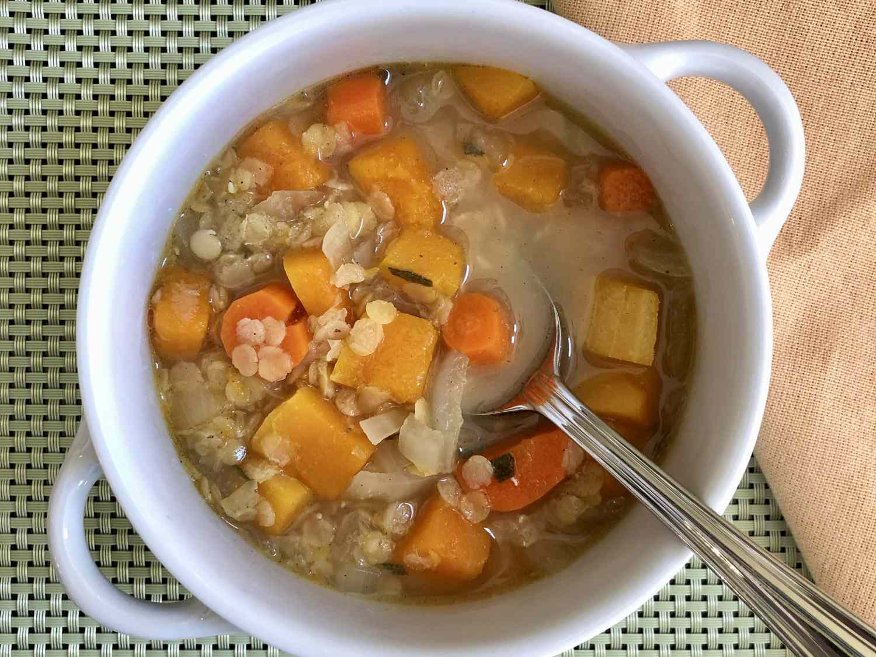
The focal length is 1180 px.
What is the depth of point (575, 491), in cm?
24.1
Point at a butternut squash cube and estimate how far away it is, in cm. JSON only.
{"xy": [313, 442], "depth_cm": 23.8}
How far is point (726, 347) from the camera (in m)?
0.222
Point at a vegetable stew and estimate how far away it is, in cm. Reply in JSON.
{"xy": [415, 327], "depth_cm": 23.5}
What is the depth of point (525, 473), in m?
0.240
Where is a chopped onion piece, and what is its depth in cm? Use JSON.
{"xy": [386, 485], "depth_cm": 24.2}
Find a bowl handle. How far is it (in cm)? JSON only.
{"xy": [763, 104], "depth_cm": 21.6}
